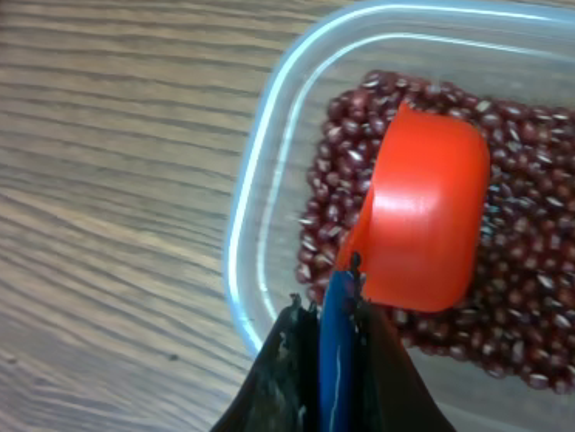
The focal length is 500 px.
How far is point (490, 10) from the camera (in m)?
0.14
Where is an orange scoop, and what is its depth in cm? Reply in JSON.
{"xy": [413, 233], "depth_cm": 13.4}
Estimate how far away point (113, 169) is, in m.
0.23
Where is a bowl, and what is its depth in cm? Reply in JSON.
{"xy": [541, 54], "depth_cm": 13.9}
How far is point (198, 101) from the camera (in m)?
0.23
